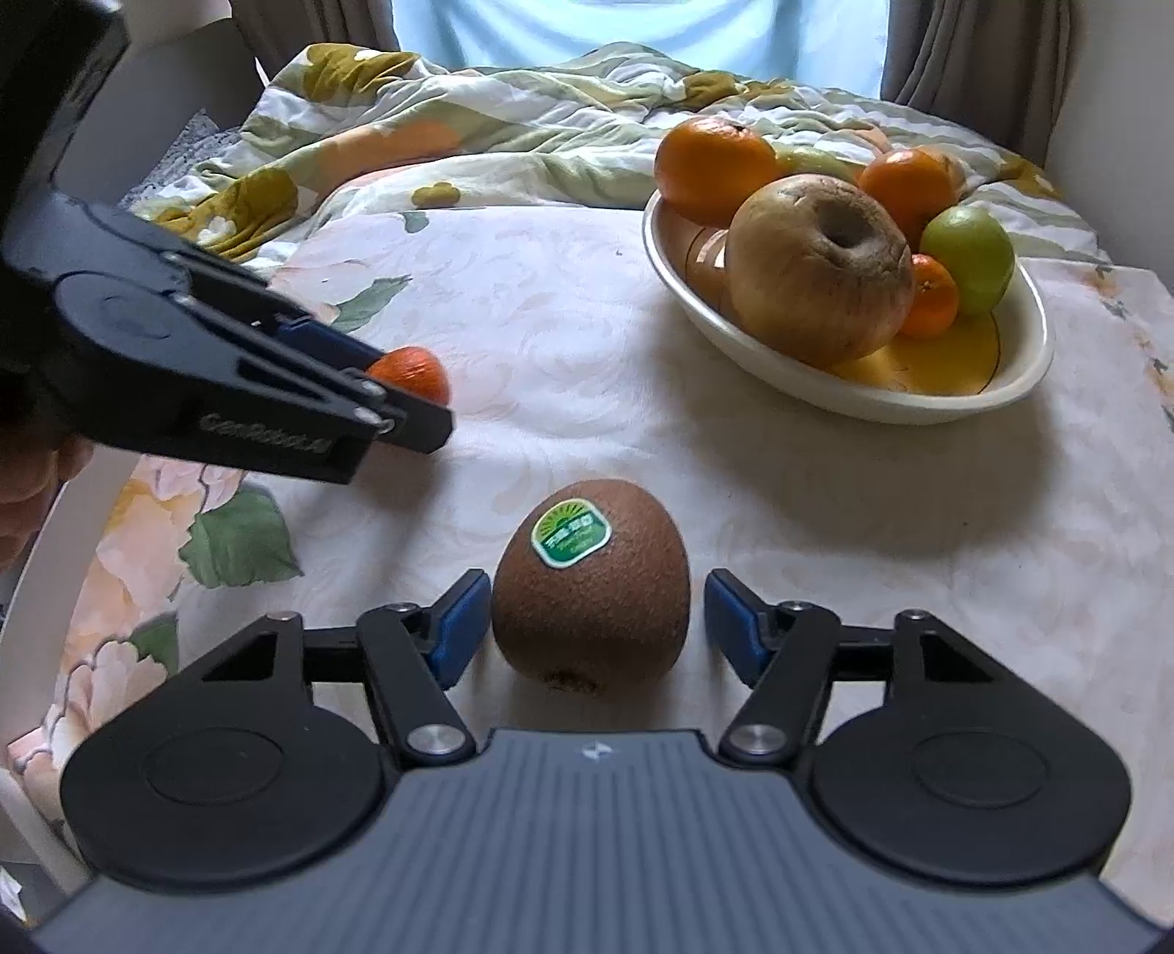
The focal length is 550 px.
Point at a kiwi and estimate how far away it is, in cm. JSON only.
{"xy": [601, 621], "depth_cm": 10.8}
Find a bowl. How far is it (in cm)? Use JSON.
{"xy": [992, 359], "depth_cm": 19.9}
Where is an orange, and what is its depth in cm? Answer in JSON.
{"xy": [711, 164], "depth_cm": 19.9}
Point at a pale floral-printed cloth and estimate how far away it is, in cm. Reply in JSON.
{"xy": [1025, 521], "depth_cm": 16.1}
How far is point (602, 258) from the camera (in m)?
0.27
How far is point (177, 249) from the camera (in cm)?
14.1
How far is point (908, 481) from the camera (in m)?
0.18
